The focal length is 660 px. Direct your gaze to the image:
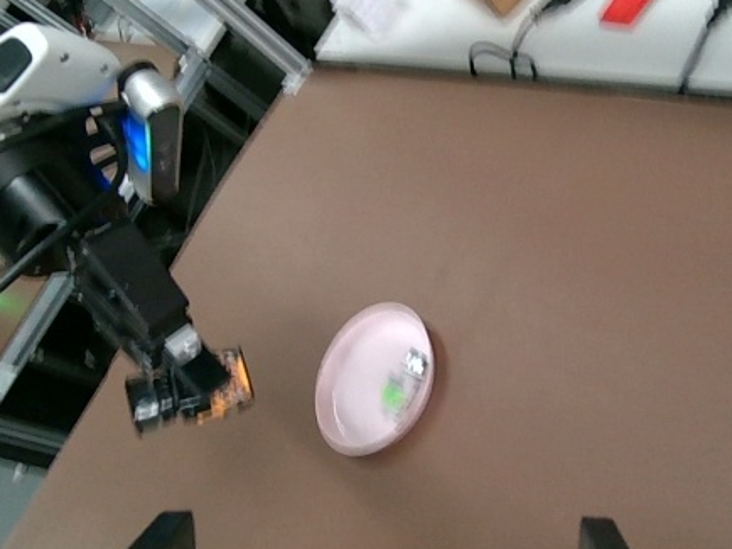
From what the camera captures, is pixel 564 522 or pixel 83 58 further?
pixel 564 522

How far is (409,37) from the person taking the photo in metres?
1.10

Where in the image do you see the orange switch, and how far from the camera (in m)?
(236, 376), 0.484 m

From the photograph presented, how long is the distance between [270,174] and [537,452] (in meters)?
0.77

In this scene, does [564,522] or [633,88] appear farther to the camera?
[633,88]

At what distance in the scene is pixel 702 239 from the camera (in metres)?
0.58

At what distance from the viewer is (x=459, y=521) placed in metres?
0.63

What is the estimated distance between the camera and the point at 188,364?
46.0 cm

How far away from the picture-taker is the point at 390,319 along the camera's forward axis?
0.80m

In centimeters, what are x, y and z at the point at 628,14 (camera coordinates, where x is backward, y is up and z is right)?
(-76.9, 31.7, 31.8)

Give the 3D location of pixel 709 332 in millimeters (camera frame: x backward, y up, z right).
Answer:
(-542, -51, 301)

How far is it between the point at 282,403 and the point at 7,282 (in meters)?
0.53

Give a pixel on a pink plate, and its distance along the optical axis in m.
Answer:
[355,403], 0.783 m

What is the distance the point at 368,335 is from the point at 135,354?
39.0cm

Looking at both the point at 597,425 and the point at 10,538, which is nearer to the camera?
the point at 597,425

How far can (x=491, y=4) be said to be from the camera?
36.83 inches

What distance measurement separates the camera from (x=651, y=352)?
56.9 cm

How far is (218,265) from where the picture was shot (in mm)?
1180

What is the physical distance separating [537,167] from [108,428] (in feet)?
2.85
